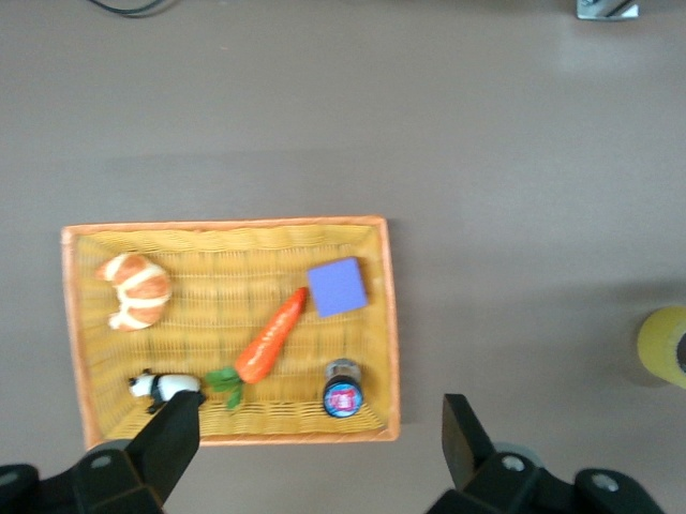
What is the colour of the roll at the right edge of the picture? Yellow
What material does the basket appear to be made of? Woven wicker or a similar material
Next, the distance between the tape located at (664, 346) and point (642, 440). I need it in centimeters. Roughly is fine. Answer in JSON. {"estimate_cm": 16}
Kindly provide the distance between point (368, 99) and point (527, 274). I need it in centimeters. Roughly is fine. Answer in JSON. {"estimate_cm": 33}
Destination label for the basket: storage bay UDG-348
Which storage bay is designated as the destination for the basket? UDG-348
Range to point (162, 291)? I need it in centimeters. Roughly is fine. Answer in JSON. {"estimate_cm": 53}
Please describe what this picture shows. A rectangular basket on a grey surface holds a toy carrot, a croissant-shaped item, a blue-purple block, a small black-and-white animal figure and a small dark container, with black gripper fingers at the bottom edge and a yellow roll at the right.
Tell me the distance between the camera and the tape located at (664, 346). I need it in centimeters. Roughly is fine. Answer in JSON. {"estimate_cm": 54}
